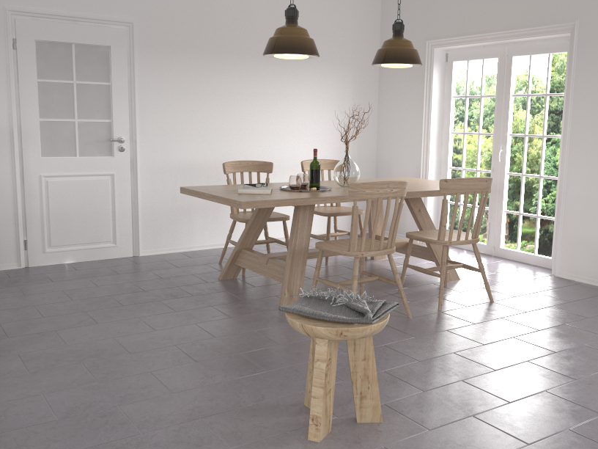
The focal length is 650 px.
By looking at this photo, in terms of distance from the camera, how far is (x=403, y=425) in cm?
271

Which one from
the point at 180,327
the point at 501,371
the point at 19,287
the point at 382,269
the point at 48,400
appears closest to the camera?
the point at 48,400

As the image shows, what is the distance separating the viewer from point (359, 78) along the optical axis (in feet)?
23.2

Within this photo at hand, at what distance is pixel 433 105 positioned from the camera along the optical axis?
21.7ft

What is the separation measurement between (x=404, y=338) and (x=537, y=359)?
2.46ft

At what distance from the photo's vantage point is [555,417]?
279cm

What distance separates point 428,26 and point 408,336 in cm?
381

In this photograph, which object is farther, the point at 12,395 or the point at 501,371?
the point at 501,371

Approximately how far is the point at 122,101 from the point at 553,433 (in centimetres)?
449

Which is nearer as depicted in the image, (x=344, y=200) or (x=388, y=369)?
(x=388, y=369)

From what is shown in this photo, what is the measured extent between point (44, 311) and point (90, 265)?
4.40 feet

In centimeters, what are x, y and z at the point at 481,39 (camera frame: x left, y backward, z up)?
(-170, -596, 172)

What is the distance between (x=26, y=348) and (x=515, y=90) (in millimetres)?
4581

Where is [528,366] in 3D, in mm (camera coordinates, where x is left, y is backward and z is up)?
(-1213, -3380, -749)

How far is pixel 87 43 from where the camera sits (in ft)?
18.2

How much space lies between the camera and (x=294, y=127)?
6723 millimetres

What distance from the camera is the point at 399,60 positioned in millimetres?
5032

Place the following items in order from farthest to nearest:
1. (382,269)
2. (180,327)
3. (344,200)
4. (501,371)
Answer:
(382,269) → (344,200) → (180,327) → (501,371)

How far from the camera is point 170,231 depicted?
20.2ft

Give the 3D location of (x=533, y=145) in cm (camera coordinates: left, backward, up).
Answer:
(-212, -578, 71)

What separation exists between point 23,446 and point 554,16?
4.90m

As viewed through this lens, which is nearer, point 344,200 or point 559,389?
point 559,389

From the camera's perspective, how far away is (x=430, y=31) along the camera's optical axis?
21.3 ft
